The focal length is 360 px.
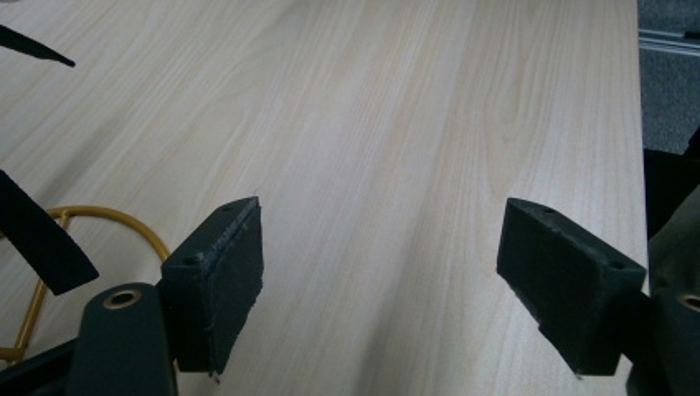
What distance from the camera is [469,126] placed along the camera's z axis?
0.209m

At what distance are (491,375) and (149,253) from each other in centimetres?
17.4

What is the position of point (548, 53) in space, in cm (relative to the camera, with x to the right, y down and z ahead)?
(13.1, -9.4, 23.2)

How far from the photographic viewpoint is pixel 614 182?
18.4cm

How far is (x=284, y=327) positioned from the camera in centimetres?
16.3

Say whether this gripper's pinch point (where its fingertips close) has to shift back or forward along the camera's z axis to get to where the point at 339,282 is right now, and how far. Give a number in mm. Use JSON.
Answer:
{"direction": "forward", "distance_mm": 58}

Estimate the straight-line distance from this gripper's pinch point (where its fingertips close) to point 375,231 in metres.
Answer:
0.070

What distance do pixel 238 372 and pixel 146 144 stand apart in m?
0.152

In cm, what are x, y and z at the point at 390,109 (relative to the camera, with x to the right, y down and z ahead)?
(2.6, -5.4, 22.0)

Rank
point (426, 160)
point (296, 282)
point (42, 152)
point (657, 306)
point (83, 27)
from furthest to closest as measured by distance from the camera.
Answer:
point (83, 27)
point (42, 152)
point (426, 160)
point (296, 282)
point (657, 306)

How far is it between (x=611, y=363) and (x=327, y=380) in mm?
109

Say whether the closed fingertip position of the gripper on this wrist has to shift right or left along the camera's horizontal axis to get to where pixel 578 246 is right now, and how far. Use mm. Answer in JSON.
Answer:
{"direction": "right", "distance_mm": 37}

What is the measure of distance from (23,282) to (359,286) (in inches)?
6.89

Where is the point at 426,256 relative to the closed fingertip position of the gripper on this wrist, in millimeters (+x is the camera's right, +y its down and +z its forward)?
(27, 22, 61)

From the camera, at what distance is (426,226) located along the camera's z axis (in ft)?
0.593

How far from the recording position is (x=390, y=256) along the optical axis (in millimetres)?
175

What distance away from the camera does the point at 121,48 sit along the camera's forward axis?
27.4cm

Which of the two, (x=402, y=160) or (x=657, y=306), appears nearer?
(x=657, y=306)

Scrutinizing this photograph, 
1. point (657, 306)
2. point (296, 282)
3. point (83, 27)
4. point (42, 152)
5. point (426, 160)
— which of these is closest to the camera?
point (657, 306)

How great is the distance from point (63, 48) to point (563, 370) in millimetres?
389

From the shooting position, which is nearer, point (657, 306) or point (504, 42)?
point (657, 306)

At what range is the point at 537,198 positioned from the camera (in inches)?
7.21

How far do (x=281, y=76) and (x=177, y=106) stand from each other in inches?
2.84

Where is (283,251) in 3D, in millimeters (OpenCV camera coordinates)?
(-33, 27, 181)

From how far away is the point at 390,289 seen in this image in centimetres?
16.7

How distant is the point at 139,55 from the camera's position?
0.267 meters

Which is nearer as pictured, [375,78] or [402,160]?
[402,160]
